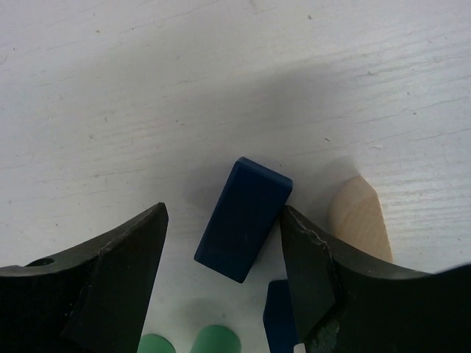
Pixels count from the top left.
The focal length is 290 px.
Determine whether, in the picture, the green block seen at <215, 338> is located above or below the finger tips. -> below
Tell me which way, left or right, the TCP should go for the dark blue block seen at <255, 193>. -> right
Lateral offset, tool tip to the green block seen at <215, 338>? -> 6 mm left
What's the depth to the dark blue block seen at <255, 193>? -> 138 mm
